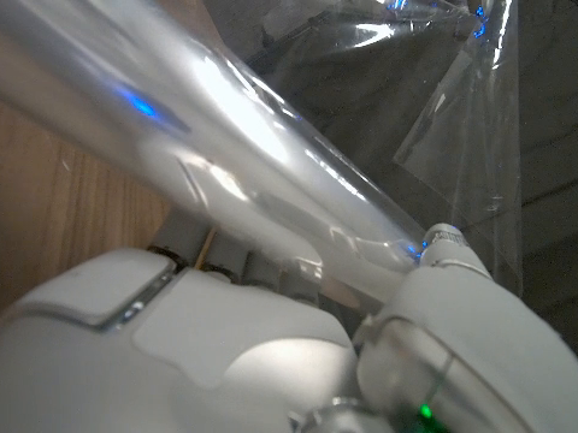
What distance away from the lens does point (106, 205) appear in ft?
0.575

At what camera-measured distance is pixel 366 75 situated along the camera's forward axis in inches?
30.91

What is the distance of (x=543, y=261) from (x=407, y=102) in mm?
437

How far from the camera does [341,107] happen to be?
77.2 centimetres

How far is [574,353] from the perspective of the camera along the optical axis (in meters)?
0.435

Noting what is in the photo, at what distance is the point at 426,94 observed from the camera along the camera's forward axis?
0.692 metres

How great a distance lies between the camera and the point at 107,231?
16.9 cm

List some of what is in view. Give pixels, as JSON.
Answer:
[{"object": "roll", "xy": [199, 132]}]

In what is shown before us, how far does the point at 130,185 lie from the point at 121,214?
2.8cm

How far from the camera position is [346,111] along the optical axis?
0.763 m

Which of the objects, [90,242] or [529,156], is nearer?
[90,242]

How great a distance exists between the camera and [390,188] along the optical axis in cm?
63.7

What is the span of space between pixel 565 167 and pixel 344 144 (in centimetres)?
44.8

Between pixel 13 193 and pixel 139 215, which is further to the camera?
pixel 139 215

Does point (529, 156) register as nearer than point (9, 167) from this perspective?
No

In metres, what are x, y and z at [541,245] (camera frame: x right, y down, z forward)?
(0.471, 0.052, 0.501)

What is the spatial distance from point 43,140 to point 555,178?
0.768 metres

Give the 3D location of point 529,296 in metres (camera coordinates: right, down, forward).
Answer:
(0.431, 0.133, 0.478)
